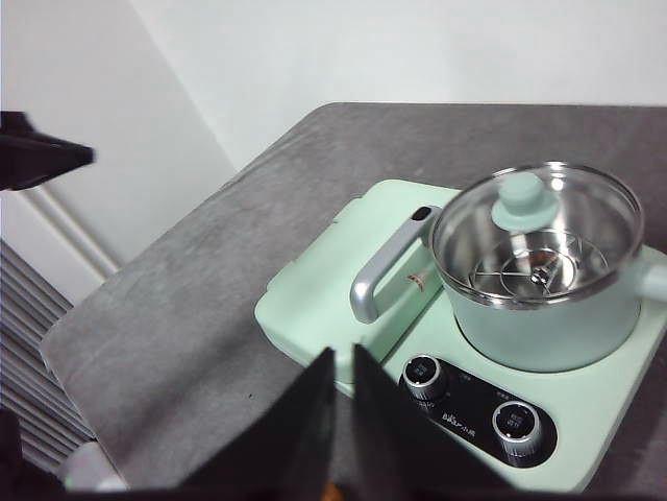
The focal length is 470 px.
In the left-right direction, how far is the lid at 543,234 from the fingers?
It's 6.0 inches to the right.

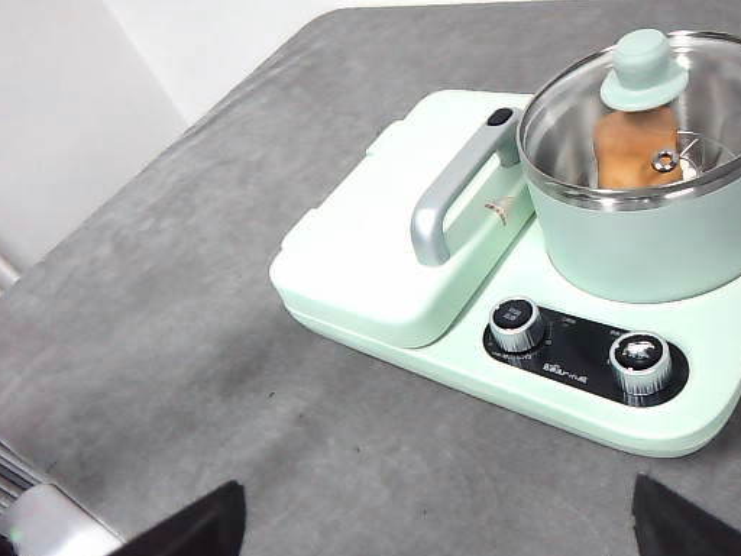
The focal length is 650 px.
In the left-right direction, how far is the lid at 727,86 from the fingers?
It's 7.1 inches to the right.

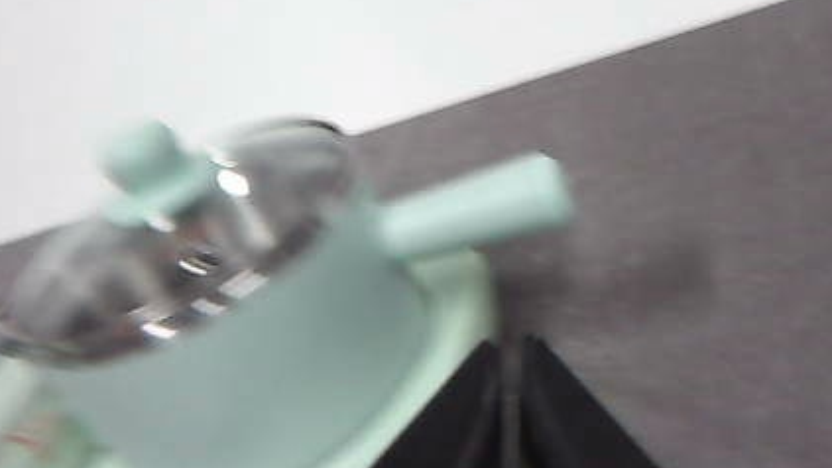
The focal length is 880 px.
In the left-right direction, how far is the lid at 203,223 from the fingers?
It's 4.9 inches to the left.

